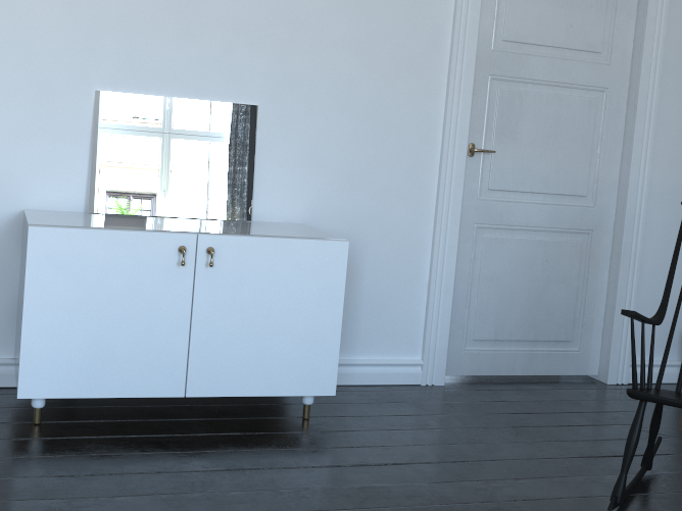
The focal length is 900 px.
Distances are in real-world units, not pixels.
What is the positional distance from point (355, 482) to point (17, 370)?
1.27m

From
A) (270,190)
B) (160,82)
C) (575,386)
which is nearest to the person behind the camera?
(160,82)

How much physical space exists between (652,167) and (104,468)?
10.3 feet

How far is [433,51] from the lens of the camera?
4.12 meters

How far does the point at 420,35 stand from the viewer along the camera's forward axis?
4.08 m

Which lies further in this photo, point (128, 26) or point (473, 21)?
point (473, 21)

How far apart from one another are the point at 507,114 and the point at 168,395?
84.4 inches

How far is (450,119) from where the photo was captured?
4.17 meters

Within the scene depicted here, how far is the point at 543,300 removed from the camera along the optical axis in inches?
181

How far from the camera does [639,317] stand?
3082mm

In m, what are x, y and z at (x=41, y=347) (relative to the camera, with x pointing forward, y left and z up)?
(3.13, 1.06, -0.32)

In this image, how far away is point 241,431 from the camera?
11.2 feet

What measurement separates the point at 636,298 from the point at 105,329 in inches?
109

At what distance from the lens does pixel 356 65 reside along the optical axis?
3996 mm

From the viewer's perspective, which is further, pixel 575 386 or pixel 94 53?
pixel 575 386

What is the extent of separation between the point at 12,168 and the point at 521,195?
240 cm

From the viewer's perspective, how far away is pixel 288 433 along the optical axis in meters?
3.43

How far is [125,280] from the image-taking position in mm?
3203

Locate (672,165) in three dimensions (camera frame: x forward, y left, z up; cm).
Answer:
(470, -169, 46)

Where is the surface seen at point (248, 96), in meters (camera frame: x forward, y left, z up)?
(3.83, 0.40, 0.69)

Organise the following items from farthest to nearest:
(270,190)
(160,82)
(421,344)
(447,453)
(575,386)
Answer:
(575,386)
(421,344)
(270,190)
(160,82)
(447,453)

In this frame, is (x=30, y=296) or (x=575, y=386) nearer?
(x=30, y=296)

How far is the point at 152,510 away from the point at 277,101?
1.90m
